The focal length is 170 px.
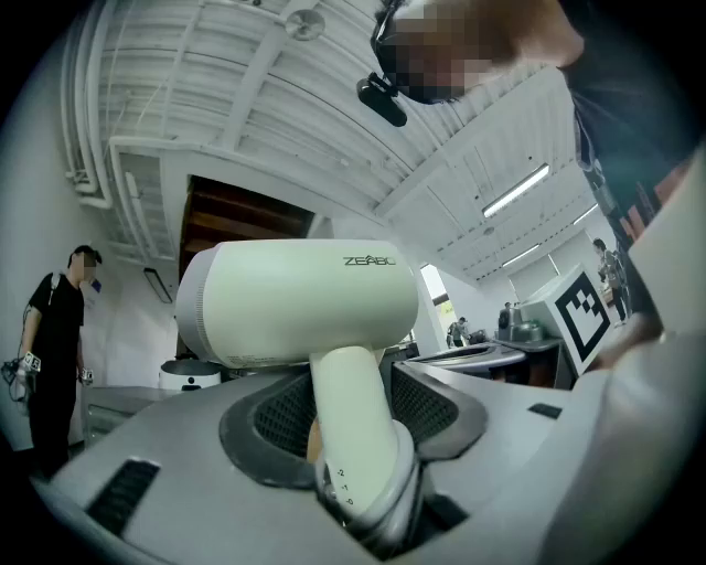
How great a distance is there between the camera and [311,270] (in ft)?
0.245

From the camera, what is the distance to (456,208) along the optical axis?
6.861 ft

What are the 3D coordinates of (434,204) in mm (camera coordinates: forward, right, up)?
(2010, 1090, 1050)

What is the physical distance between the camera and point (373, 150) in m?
1.324

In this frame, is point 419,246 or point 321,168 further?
point 419,246

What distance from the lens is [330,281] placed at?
7.5 centimetres

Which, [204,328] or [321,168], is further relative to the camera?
[321,168]

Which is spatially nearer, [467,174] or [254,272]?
[254,272]

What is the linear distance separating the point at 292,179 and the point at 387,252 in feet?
4.898

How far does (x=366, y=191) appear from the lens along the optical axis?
1.739m

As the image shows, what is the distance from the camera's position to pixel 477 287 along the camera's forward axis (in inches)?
191.77

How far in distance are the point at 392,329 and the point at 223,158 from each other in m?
1.584

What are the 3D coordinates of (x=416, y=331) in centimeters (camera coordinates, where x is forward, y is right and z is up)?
(162.4, 65.0, -51.7)

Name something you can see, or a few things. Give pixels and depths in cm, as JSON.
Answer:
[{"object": "hair dryer", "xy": [297, 305], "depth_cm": 6.9}]

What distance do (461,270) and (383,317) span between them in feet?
15.996

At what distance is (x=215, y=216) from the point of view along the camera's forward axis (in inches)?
50.74

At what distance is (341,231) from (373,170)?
0.719m

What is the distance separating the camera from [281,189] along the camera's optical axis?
1.264 metres
